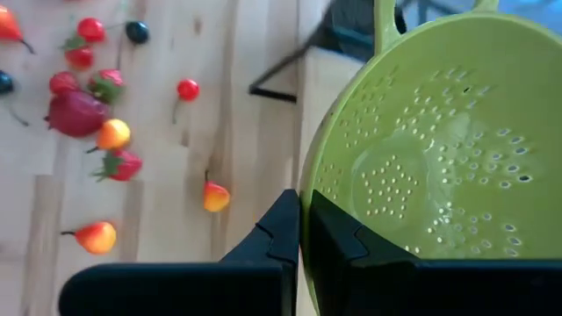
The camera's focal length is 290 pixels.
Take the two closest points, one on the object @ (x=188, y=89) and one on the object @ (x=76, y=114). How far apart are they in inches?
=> 2.9
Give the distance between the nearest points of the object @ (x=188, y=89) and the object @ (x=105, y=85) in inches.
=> 2.2
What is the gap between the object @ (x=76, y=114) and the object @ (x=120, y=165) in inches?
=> 0.9
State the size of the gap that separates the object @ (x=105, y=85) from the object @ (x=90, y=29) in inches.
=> 1.3
